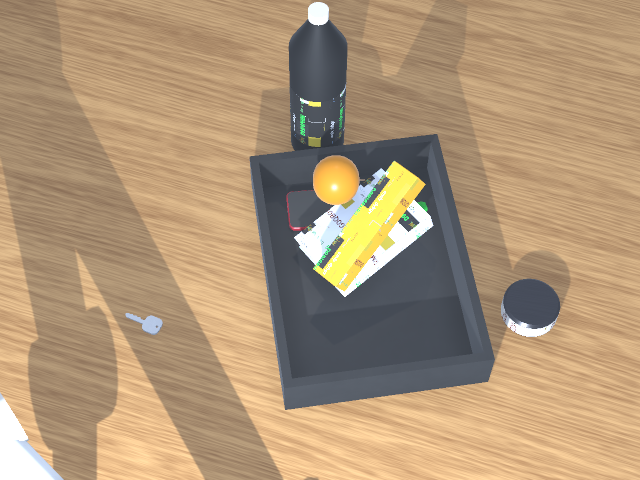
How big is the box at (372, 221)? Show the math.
Physical span ≈ 19.6 cm
Edges: (328, 280), (409, 172)
Span in the image = √((409 − 328)² + (280 − 172)²) = 135 px
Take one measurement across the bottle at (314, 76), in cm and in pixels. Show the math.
Physical span ≈ 8.5 cm
Edges: (289, 76), (345, 76)
Span in the image = 345 − 289 = 56 px
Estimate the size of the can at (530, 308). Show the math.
Physical span ≈ 8.6 cm
Edges: (501, 308), (559, 308)
Span in the image = 559 − 501 = 58 px
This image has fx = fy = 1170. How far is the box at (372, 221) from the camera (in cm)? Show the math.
Distance from the camera = focal length × physical span ÷ span in the image = 1170 × 19.6 ÷ 135 = 169.9 cm
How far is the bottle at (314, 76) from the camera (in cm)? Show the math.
Distance from the camera = focal length × physical span ÷ span in the image = 1170 × 8.5 ÷ 56 = 177.6 cm
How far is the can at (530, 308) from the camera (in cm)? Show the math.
Distance from the camera = focal length × physical span ÷ span in the image = 1170 × 8.6 ÷ 58 = 173.5 cm
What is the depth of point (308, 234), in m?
1.798
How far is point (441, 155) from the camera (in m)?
1.834
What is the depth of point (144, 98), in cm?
198.5
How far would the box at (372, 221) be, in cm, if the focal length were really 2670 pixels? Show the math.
Distance from the camera = focal length × physical span ÷ span in the image = 2670 × 19.6 ÷ 135 = 387.6 cm
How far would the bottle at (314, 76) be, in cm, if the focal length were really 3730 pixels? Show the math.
Distance from the camera = focal length × physical span ÷ span in the image = 3730 × 8.5 ÷ 56 = 566.2 cm
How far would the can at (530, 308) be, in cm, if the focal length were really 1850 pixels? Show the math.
Distance from the camera = focal length × physical span ÷ span in the image = 1850 × 8.6 ÷ 58 = 274.3 cm
